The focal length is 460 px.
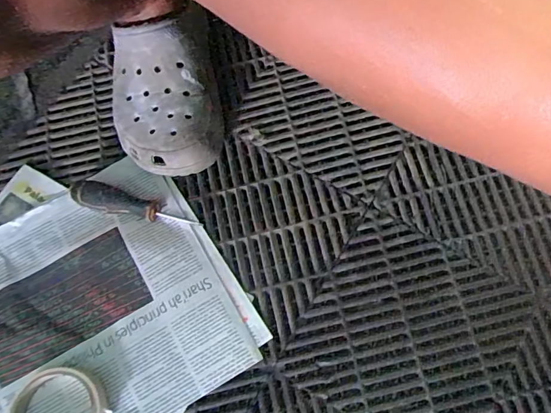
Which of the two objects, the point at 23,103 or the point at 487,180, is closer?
the point at 487,180

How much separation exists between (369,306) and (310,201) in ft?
0.44

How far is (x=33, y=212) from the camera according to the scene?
54.0 cm

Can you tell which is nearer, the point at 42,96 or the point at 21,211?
the point at 21,211

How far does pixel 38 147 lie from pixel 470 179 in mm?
510

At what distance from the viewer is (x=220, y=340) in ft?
1.53

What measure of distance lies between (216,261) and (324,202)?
13.6 cm

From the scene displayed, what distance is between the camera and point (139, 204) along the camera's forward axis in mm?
515

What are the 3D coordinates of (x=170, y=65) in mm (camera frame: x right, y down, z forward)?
(-113, -153, 518)

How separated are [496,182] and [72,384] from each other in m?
0.49

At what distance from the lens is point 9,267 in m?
0.53

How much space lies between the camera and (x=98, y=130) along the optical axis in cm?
57.8

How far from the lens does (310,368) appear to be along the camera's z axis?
0.45m

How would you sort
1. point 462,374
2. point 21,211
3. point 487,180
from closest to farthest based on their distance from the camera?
point 462,374, point 487,180, point 21,211

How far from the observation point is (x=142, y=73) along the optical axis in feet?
1.72

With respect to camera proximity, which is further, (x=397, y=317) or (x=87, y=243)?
(x=87, y=243)

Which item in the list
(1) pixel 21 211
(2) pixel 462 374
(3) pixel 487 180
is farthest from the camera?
(1) pixel 21 211

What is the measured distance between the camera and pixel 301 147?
21.24 inches

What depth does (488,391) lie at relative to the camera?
0.42m

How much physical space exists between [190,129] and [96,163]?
0.13m

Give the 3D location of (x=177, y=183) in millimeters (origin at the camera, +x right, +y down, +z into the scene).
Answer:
(-112, -26, 544)

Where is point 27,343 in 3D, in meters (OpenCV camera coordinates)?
(-0.253, 0.141, 0.487)

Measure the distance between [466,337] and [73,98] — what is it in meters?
0.54
